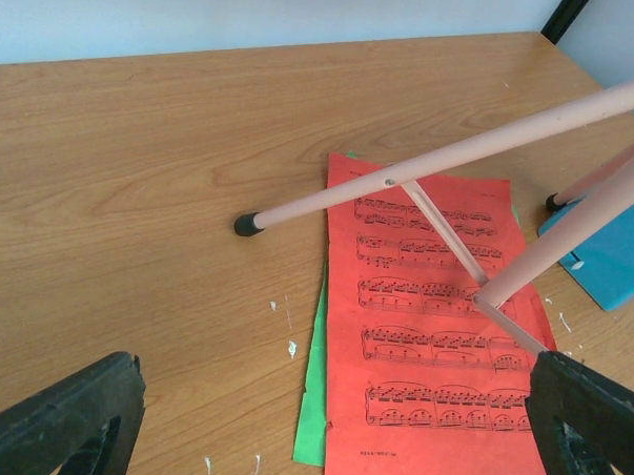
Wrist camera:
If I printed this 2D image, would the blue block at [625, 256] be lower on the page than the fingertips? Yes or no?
no
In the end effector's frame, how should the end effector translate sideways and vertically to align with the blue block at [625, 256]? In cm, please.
27.6 centimetres right, 11.6 centimetres down
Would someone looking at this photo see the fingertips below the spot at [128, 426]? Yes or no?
no
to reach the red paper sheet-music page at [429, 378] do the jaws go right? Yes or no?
yes
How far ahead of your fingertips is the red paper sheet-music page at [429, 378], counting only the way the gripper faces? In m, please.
0.175 metres
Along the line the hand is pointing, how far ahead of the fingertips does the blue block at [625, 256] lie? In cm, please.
27.0 centimetres
